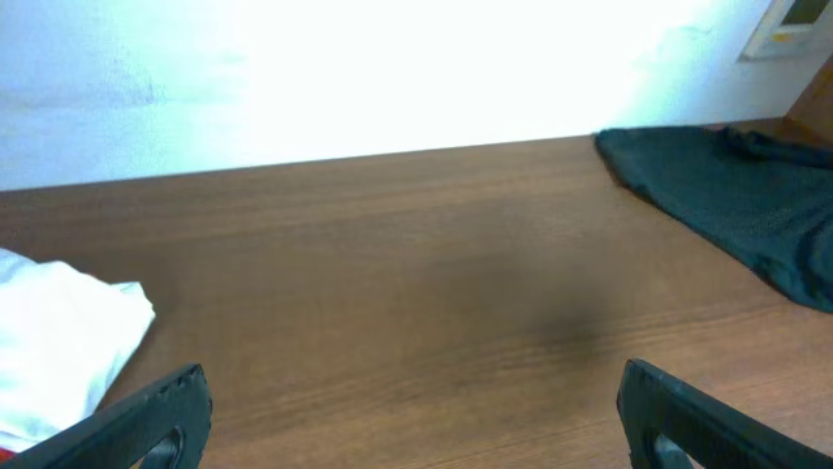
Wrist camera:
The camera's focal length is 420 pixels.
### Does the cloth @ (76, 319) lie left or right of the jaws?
left

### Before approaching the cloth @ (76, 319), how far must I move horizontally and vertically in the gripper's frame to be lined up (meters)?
0.308 left; 0.162 down

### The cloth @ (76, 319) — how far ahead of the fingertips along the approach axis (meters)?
0.233

